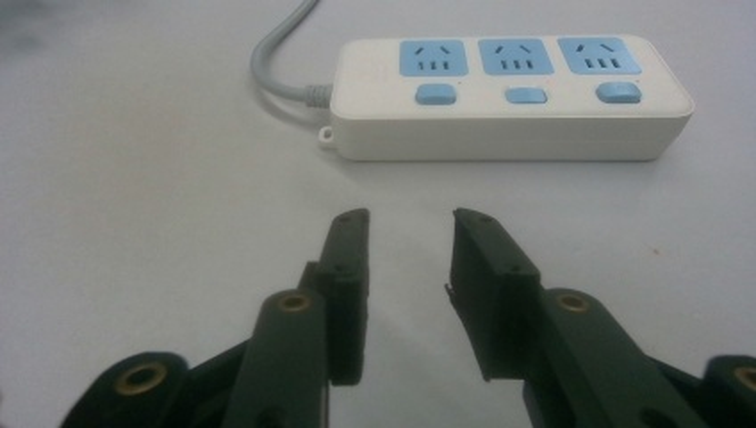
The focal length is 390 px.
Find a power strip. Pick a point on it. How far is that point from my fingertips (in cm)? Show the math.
Where the fingertips would meet: pixel (408, 236), depth: about 11.2 cm
Power strip: pixel (551, 97), depth: about 18.0 cm
Forward = object depth - fingertip depth = 18.0 - 11.2 = 6.8 cm
Right of the fingertips: about 7.2 cm
Down from the fingertips: about -6.1 cm
Straight-line distance = sqrt(forward^2 + right^2 + down^2) = sqrt(6.8^2 + 7.2^2 + (-6.1)^2) = 11.6 cm
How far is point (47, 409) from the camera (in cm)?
13.6
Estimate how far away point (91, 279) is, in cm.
16.7
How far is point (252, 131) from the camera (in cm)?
22.0
